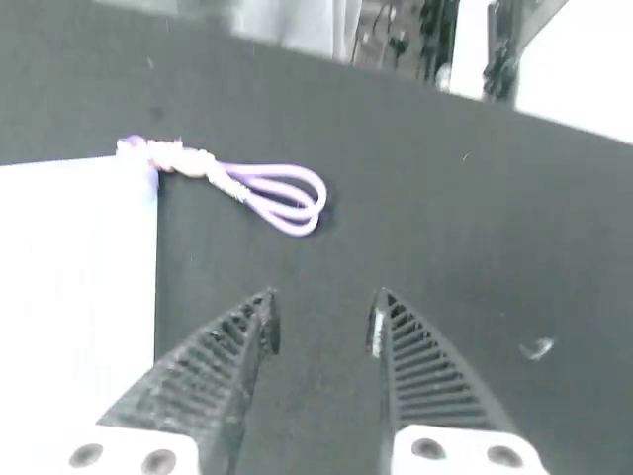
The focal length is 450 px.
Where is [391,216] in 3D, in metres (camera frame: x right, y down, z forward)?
(0.053, -0.010, 0.295)

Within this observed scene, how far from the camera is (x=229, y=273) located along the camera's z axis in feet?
0.909

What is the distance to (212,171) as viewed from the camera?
0.924ft

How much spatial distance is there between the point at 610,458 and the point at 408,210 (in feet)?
0.639

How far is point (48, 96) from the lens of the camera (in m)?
0.295

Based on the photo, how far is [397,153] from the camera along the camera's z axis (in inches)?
12.03

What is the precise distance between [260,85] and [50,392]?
22.7 centimetres

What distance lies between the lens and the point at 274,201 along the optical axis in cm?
28.7

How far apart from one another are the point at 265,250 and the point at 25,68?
7.91 inches

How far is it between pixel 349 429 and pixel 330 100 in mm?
212

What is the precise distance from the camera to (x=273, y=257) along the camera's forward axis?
28.2 centimetres

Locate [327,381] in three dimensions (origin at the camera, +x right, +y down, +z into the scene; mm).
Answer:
(10, 90, 268)

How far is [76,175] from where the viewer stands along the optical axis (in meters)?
0.282

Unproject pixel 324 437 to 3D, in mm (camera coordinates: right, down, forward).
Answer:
(8, 119, 260)

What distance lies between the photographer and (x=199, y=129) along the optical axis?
0.298m

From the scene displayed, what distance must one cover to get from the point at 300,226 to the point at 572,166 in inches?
7.71

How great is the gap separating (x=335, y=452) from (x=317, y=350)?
0.188ft

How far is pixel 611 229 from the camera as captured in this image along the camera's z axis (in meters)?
0.307
